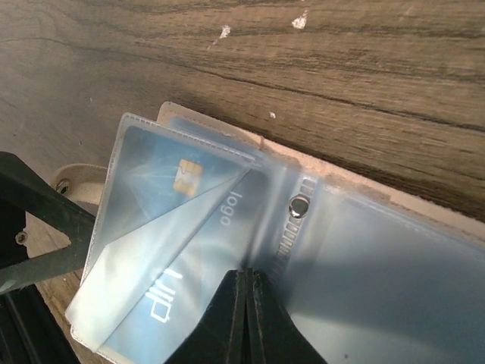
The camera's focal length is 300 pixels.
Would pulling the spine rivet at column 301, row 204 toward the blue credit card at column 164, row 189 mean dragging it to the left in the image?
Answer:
Yes
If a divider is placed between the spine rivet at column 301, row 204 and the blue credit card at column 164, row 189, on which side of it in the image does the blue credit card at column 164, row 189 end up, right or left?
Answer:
Left
